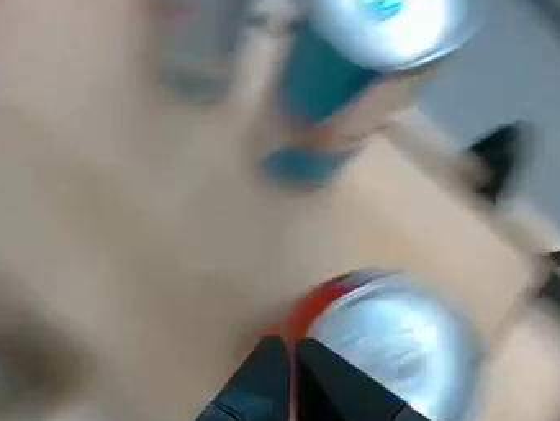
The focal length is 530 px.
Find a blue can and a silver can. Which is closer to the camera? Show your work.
Blue can: pixel (379, 30), depth ≈ 15.8 cm
Silver can: pixel (197, 9), depth ≈ 20.3 cm
Comparison: 15.8 < 20.3
Closer to the camera: blue can
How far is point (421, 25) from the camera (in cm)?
16.1
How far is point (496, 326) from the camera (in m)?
0.294
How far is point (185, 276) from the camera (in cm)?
27.4
